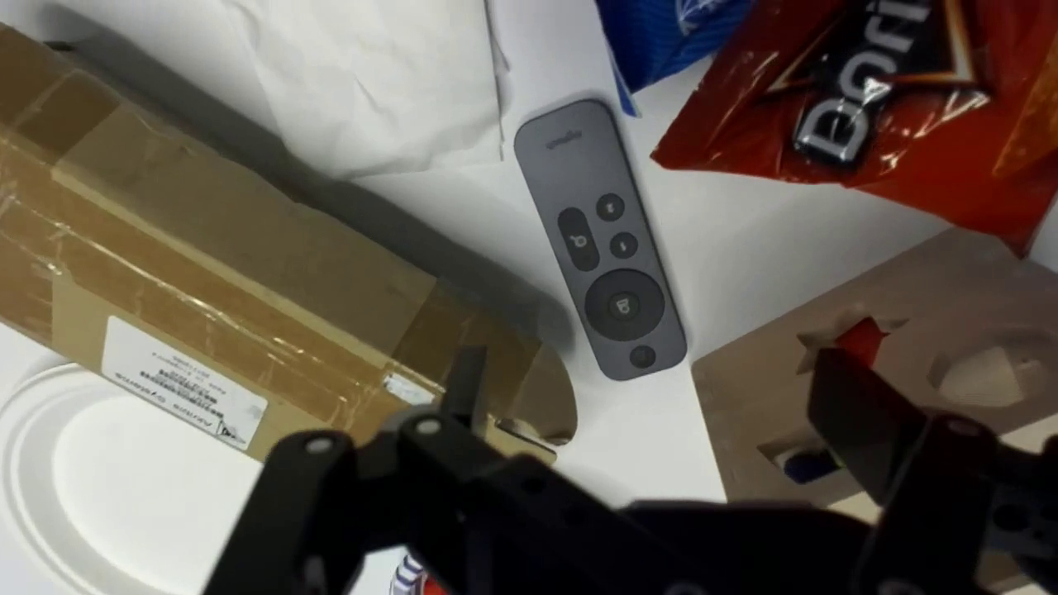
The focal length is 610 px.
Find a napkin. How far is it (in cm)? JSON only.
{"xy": [389, 82], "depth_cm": 26.7}
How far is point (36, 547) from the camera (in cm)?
39.3
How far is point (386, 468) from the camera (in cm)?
11.1
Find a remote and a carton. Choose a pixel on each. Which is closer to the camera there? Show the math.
Remote: pixel (601, 239), depth ≈ 28.7 cm
Carton: pixel (273, 255), depth ≈ 23.6 cm
Depths: 23.6 < 28.7
Closer to the camera: carton
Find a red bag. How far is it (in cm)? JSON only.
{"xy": [868, 125], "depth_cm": 19.4}
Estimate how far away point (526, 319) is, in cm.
31.5
